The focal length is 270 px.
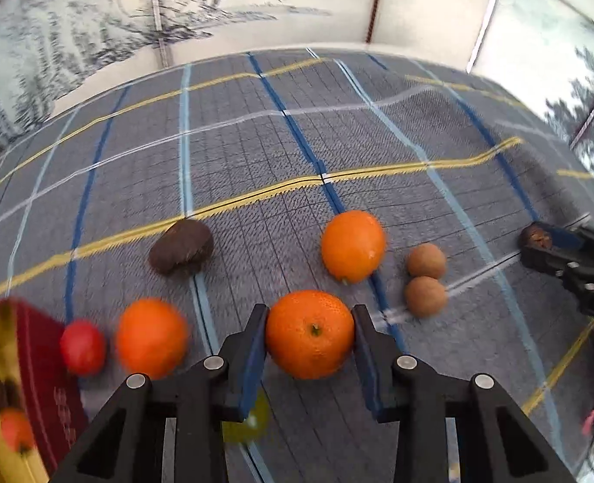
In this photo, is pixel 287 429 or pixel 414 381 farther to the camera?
pixel 287 429

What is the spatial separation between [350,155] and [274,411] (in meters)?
0.195

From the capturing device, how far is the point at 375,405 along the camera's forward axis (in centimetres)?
6.3

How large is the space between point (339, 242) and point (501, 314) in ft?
0.428

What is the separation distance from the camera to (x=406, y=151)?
0.733ft

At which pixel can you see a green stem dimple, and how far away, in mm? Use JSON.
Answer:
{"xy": [315, 330], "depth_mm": 98}

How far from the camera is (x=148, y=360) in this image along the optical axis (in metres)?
0.100

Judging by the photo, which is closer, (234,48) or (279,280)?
(279,280)

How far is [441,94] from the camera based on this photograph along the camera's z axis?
245 millimetres

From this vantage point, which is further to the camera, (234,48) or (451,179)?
(234,48)

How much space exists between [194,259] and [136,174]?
127 mm

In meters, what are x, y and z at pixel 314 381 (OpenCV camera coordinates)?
(0.008, 0.070, 0.121)

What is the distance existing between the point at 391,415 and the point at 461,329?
0.107m

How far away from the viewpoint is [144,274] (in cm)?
15.0

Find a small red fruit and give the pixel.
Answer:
(82, 346)

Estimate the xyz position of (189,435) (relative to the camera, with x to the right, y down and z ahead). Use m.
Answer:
(-0.026, 0.046, 0.047)

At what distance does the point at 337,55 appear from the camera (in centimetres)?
36.3

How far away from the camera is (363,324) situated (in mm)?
99

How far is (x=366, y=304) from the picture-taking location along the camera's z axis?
145mm
